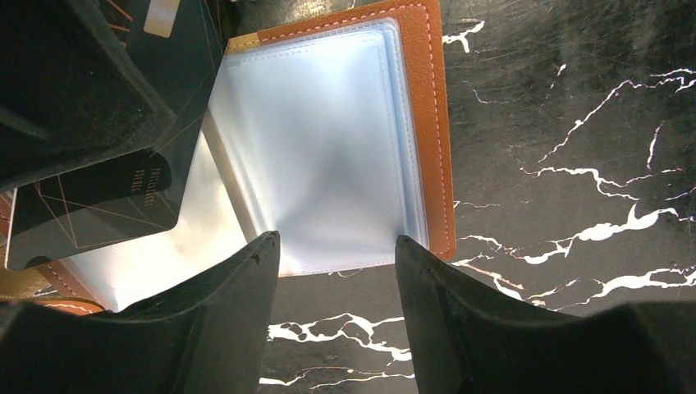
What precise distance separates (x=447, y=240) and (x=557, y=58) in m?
0.079

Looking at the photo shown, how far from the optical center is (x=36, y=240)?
95 mm

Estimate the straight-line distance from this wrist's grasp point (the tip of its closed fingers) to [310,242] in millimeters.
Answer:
16

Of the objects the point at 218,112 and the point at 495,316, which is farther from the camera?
the point at 218,112

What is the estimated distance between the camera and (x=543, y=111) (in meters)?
0.125

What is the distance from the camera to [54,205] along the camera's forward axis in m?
0.096

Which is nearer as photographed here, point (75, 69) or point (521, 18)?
point (75, 69)

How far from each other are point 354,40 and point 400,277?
0.283 feet

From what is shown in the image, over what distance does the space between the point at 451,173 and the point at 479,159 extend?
1.2cm

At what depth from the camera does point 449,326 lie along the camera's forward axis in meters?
0.076

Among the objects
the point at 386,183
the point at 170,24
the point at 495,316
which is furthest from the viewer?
the point at 386,183

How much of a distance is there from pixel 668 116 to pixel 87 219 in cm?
19.6

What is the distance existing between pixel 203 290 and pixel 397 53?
0.093 metres

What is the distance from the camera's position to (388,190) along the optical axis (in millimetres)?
143

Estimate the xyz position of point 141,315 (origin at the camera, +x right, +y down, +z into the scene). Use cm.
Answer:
(-3.7, 2.1, 6.5)

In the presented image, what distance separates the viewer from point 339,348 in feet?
0.648

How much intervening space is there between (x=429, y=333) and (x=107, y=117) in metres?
0.096

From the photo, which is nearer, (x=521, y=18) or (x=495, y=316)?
(x=495, y=316)

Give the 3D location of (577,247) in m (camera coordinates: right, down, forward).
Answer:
(0.102, 0.020, 0.152)

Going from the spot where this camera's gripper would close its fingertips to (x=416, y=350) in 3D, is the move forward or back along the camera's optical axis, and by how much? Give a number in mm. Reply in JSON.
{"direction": "back", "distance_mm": 39}

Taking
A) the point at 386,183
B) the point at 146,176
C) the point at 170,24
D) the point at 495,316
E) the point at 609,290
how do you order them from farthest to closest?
1. the point at 609,290
2. the point at 386,183
3. the point at 146,176
4. the point at 170,24
5. the point at 495,316

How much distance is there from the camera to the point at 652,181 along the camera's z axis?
134mm

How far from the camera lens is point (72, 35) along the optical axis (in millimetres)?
64

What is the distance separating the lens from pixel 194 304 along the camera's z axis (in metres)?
0.074

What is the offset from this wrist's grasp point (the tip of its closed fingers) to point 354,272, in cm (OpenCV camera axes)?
(0.9, 1.6, 1.9)

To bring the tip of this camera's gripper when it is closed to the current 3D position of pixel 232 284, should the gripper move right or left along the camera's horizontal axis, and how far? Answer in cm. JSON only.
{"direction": "left", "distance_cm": 2.5}

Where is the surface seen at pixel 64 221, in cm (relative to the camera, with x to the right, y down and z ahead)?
(-8.0, 0.6, 10.1)
